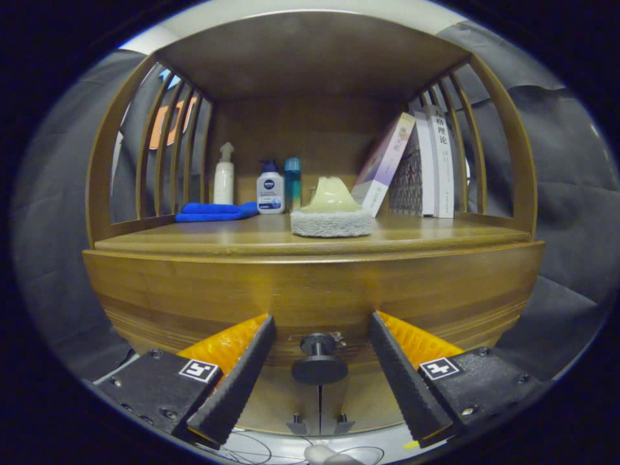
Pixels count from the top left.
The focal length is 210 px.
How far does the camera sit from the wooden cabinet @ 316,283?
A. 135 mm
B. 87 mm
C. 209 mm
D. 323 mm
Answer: A
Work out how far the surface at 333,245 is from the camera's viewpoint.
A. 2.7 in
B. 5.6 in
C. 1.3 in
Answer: B
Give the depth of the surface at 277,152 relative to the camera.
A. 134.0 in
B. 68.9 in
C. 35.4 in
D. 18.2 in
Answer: D
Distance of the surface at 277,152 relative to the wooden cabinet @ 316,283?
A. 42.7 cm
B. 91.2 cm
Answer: A
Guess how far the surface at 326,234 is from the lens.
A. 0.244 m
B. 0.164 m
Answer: B
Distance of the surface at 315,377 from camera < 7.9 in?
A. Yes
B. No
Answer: A
